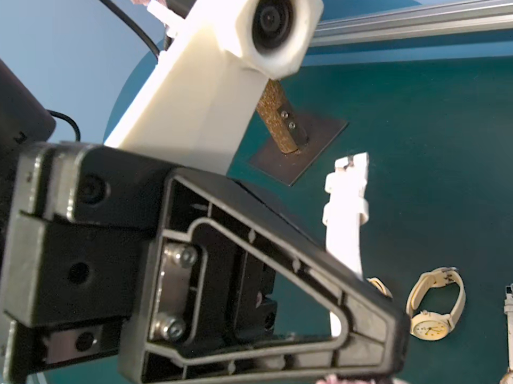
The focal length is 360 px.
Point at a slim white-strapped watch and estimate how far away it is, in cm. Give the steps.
Pixel: (431, 325)
Endpoints: (429, 271), (443, 336)
Size in pixels = √((443 − 429)² + (336 − 271)²) = 66 px
Real size ≈ 6.2 cm
Depth = focal length × real size ÷ size in pixels = 360 × 6.2 ÷ 66 = 33.8 cm
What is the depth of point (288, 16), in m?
0.127
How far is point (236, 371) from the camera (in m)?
0.114
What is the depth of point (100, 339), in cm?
12.2
